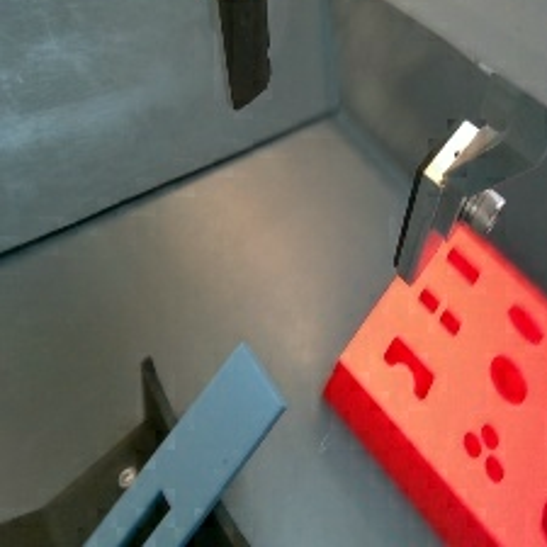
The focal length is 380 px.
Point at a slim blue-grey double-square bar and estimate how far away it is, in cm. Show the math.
Position in the image: (241, 404)
Edges: (164, 444), (222, 488)
Apparent span = sqrt((222 - 164)^2 + (488 - 444)^2) = 73 px
Physical span ≈ 4.1 cm
Depth = focal length * physical span / apparent span = 380 * 4.1 / 73 = 21.3 cm
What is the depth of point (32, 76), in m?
0.339
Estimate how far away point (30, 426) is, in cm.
26.9
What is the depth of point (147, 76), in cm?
40.5
